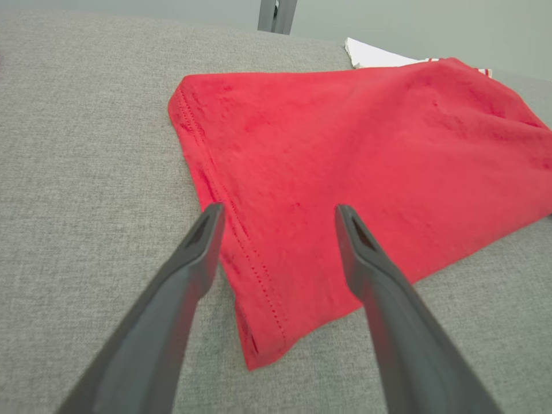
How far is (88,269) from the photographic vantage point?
0.452ft

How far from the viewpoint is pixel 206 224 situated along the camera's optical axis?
0.093m

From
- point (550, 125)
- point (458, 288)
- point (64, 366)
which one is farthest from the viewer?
point (550, 125)

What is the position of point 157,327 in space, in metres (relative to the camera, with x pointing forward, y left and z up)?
(0.062, 0.026, -0.027)

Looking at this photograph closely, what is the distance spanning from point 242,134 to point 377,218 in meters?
0.106

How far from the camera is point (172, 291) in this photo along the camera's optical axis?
69 mm

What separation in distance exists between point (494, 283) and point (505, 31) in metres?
0.872

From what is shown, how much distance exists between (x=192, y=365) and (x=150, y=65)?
238 millimetres

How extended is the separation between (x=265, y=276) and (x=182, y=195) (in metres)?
0.072

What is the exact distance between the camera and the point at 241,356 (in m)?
0.134

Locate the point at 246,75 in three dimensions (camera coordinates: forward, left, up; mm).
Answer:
(215, 23, 104)

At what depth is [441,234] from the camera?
18.1 centimetres

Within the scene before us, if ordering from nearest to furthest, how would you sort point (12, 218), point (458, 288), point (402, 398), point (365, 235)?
point (402, 398), point (365, 235), point (12, 218), point (458, 288)

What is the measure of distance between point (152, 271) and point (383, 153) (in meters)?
0.175

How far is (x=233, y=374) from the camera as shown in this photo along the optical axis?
0.425 feet

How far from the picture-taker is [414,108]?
245 millimetres

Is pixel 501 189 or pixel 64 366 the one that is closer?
pixel 64 366

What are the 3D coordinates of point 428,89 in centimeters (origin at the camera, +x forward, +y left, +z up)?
(26.1, -14.3, 11.0)

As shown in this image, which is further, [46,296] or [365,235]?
[46,296]

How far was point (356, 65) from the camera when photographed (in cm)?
30.8

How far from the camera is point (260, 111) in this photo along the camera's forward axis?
0.205 meters

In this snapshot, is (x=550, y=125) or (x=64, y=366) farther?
(x=550, y=125)

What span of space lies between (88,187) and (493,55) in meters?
1.033
